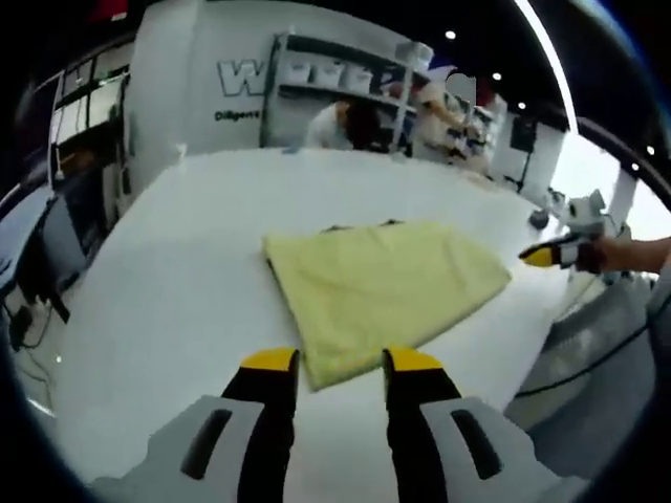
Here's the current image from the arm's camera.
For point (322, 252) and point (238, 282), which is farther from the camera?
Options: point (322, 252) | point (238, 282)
point (322, 252)
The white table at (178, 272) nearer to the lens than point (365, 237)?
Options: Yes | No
Yes
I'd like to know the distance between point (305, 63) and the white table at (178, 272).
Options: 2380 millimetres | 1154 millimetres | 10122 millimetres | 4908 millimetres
2380 millimetres
